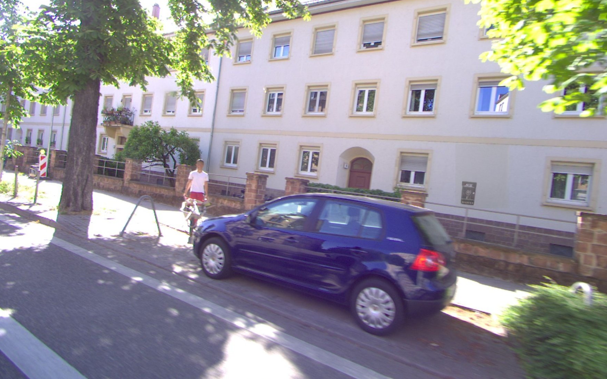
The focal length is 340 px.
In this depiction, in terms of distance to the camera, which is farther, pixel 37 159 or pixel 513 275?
pixel 37 159

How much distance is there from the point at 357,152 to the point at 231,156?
968 centimetres

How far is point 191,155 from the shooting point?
18932 millimetres

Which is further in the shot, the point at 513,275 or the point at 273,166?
the point at 273,166

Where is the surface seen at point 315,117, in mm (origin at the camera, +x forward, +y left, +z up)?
(17249, -622, 3504)

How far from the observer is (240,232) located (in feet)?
16.2

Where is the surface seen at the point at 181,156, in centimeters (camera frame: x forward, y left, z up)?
(1845, 650, 170)

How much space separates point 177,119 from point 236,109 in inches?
207

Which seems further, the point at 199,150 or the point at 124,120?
the point at 124,120

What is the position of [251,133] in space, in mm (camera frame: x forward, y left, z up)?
(19477, 2923, 3051)

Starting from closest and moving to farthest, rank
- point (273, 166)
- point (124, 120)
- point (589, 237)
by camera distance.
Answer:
point (589, 237) < point (273, 166) < point (124, 120)

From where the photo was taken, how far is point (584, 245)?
6.55 meters

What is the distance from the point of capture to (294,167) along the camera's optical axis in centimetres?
1777

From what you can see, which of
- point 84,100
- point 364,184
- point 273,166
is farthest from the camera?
point 273,166

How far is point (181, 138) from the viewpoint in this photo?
18914 mm

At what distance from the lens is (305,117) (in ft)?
57.6

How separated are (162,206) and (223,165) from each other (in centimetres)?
803

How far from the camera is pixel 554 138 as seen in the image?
464 inches

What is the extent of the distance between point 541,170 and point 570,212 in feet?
5.39

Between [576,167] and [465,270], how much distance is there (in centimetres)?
745

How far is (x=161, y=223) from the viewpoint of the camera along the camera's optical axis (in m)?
9.05

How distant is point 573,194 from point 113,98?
30.2m

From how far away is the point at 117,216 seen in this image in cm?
898
